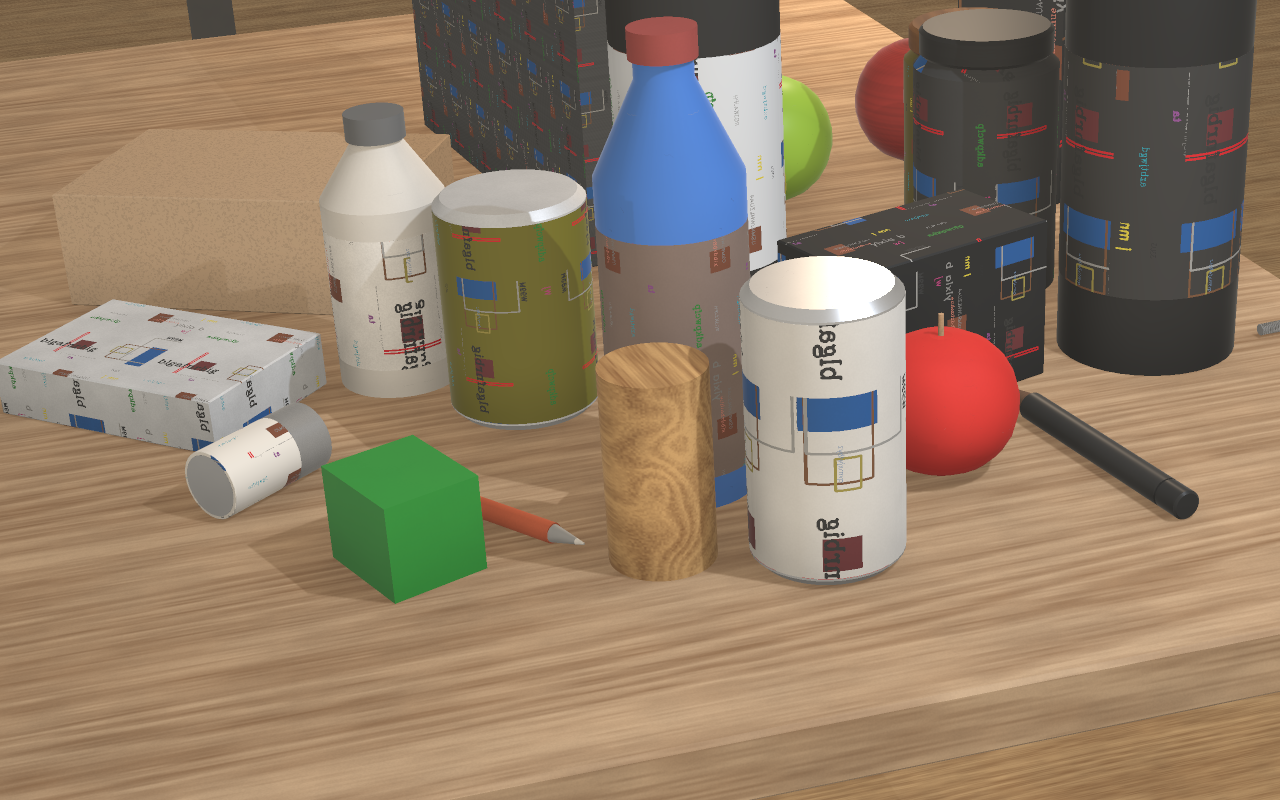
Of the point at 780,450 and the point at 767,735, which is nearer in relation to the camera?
the point at 767,735

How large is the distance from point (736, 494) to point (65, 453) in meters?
0.333

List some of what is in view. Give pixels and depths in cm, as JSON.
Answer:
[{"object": "box", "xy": [160, 374], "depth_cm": 102.2}, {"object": "cylinder", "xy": [657, 460], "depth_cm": 84.3}]

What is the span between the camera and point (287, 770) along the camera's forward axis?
75.6 centimetres

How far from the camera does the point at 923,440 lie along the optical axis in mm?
907

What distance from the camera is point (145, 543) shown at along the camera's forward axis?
3.028ft

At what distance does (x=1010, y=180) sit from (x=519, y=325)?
0.912 ft

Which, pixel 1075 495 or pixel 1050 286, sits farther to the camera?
pixel 1050 286

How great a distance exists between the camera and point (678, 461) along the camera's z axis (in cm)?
84.5

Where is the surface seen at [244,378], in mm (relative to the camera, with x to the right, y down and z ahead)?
(-192, -10, 1012)

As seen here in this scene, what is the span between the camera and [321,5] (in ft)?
16.248

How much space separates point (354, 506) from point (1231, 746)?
135.0cm

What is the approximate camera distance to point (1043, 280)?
1.012 meters

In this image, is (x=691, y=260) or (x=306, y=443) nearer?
(x=691, y=260)

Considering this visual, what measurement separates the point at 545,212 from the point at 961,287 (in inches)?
7.83

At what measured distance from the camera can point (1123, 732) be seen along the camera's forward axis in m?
2.027

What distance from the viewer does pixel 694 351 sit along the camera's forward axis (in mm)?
861

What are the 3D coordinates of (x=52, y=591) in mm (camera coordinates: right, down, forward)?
(-250, 81, 888)
